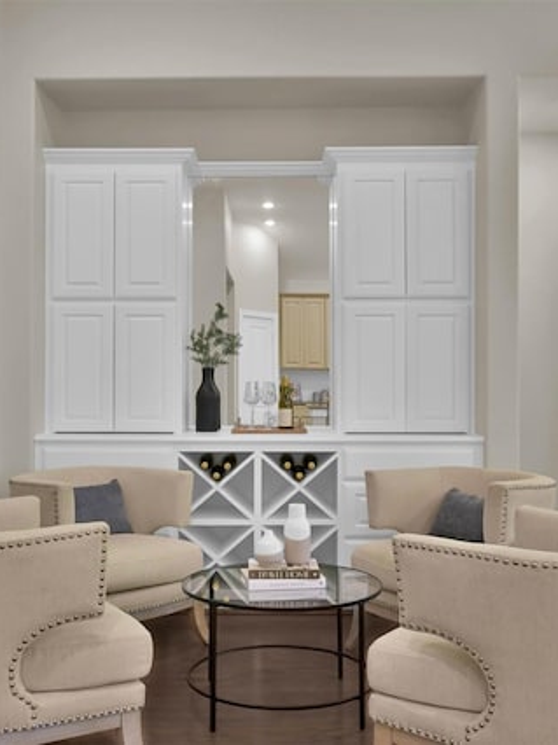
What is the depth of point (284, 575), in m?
2.910
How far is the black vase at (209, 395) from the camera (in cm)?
453.9
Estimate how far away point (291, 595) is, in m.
2.836
